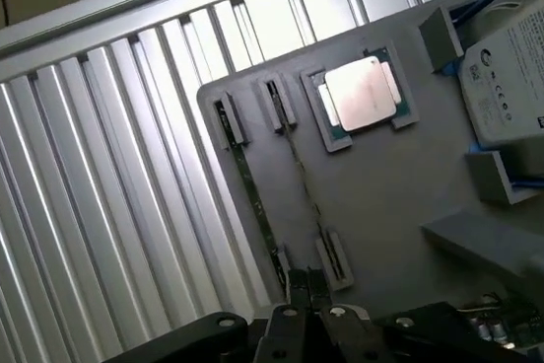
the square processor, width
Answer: Approx. 0.043 m.
